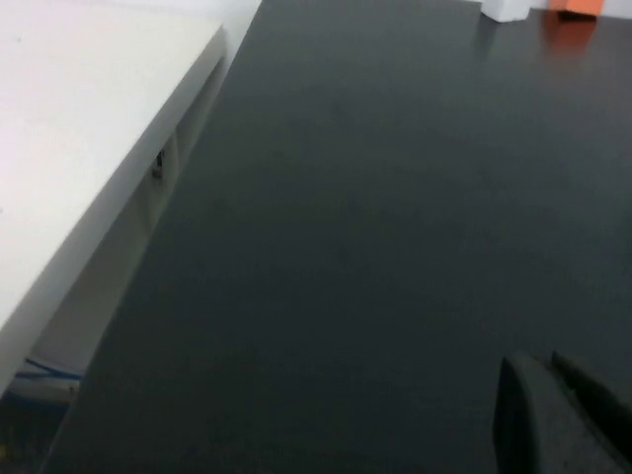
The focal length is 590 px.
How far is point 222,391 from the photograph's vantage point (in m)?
0.23

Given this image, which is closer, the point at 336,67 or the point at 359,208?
the point at 359,208

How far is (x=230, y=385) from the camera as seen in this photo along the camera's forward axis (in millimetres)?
234

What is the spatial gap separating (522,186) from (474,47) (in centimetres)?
19.3

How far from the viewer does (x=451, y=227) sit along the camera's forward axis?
0.31 metres

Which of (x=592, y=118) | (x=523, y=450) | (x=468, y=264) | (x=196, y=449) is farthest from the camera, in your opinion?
(x=592, y=118)

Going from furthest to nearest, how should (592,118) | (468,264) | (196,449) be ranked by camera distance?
1. (592,118)
2. (468,264)
3. (196,449)

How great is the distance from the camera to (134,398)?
22.8 cm

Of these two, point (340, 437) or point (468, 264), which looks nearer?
point (340, 437)

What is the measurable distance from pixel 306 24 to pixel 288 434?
0.39 metres

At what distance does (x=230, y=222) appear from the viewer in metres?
0.31

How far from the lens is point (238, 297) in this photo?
269 mm

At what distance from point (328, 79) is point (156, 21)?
0.28 m

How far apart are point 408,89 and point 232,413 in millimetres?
287

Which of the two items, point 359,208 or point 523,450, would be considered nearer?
point 523,450

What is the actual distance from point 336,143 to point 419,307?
14.0 centimetres

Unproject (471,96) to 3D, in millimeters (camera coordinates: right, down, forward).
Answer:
(113, -106, 427)

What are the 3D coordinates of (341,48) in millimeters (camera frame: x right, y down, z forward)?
(23, -156, 477)

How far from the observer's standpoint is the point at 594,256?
0.30 metres

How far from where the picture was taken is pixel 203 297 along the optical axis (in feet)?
0.88

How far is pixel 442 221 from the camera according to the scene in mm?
317

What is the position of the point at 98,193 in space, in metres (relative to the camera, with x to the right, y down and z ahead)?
(-0.145, -0.035, 0.407)

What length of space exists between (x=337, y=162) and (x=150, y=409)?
0.19 m
